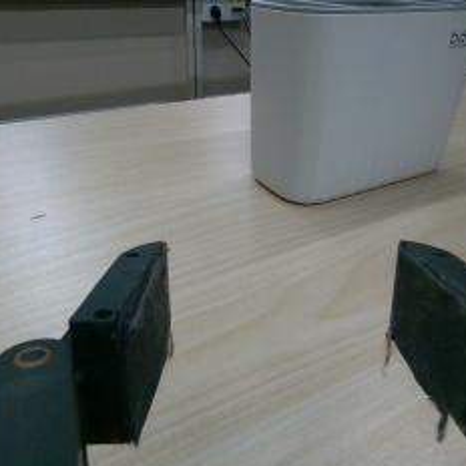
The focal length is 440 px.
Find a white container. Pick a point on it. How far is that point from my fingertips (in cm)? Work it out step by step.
Where the fingertips would meet: pixel (284, 270), depth ≈ 11.4 cm
White container: pixel (364, 63), depth ≈ 23.7 cm
Ahead = object depth - fingertip depth = 23.7 - 11.4 = 12.3 cm
Right of the fingertips ≈ 5.4 cm
Down from the fingertips ≈ -10.5 cm
Distance = √(ahead² + right² + down²) = √(12.3² + 5.4² + (-10.5)²) = 17.0 cm
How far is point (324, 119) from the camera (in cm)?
24.5
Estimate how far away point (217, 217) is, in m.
0.264
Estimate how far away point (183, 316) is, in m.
0.190
